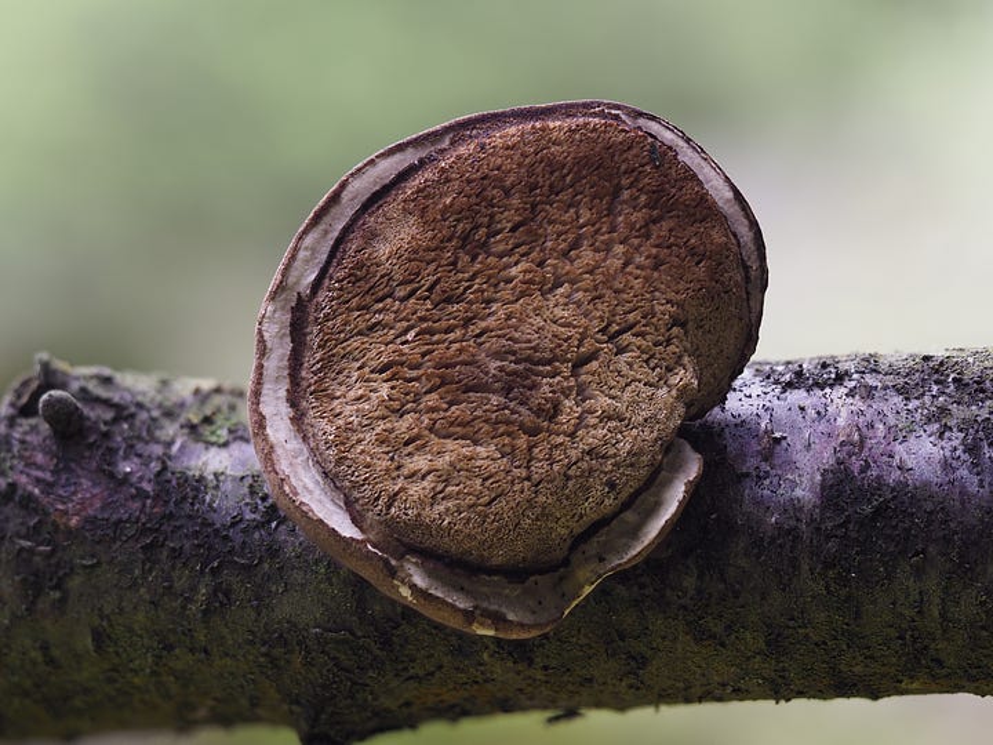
Is the birch polypore mushroom at (506, 358) more than 4 in from where the picture was taken?
A) No B) Yes
B)

Is the spot at pixel (448, 606) more than 20 in from where the picture was taken?
A) No B) Yes
A)

Is the spot at pixel (807, 498) more than 4.4 in from where the picture was taken?
A) Yes B) No
A)

Is the spot at pixel (661, 399) more than 20 in from where the picture was taken?
A) Yes B) No
B)

Is the spot at pixel (719, 497) more than 20 in from where the picture was taken?
A) Yes B) No
B)

